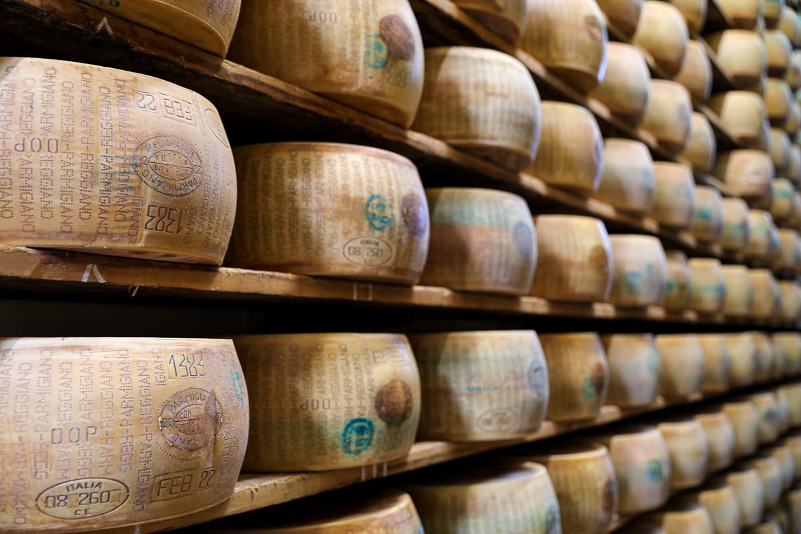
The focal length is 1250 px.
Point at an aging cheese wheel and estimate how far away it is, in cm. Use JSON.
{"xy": [330, 211], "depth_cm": 246.8}
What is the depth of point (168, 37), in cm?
216.2
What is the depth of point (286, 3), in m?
2.482
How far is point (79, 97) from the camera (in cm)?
197.9
